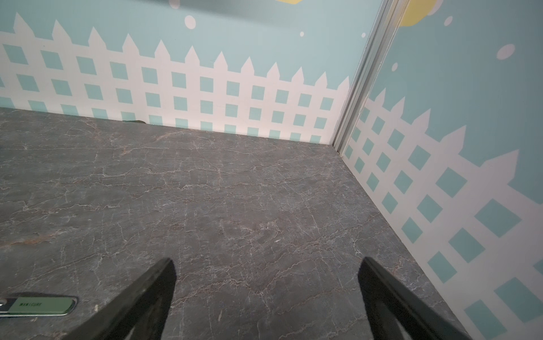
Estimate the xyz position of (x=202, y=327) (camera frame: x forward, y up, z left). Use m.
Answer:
(0.171, -0.135, 0.058)

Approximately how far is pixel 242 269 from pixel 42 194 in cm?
27.6

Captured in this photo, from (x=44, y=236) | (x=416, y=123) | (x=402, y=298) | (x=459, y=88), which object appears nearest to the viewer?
(x=402, y=298)

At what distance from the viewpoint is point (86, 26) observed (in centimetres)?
35.7

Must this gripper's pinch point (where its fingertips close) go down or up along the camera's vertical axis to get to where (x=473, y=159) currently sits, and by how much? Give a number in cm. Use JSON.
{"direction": "up", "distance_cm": 5.8}

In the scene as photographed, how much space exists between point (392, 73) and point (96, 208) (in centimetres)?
55.0

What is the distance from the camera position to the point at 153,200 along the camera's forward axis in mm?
270

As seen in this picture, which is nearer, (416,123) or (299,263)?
(299,263)

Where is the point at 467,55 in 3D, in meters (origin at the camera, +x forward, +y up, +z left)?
(0.267, 0.144, -0.281)

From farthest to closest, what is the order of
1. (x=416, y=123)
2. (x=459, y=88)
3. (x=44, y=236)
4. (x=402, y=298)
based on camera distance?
(x=416, y=123) → (x=459, y=88) → (x=44, y=236) → (x=402, y=298)

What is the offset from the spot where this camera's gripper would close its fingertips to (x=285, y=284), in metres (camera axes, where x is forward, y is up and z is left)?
(0.117, -0.073, -0.020)

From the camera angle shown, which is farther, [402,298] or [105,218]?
[105,218]

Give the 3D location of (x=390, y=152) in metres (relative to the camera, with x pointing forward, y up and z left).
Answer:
(0.385, 0.024, -0.249)

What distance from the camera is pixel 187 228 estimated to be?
0.24 meters

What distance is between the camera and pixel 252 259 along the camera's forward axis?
0.747 ft

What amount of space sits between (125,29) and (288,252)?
478 millimetres

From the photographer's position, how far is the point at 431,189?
0.30 meters

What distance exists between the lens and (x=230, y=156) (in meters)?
0.39

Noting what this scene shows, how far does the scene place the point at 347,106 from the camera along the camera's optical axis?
0.51m

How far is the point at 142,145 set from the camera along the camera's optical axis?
14.47 inches

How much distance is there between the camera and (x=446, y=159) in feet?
0.92

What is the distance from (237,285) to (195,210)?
4.51 inches

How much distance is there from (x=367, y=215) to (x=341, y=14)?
393 mm

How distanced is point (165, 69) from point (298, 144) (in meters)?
0.34

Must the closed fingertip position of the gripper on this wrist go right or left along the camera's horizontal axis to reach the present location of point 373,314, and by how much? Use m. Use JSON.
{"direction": "right", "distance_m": 0.047}

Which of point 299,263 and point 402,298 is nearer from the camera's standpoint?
point 402,298

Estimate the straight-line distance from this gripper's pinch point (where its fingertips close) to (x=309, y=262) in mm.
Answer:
165
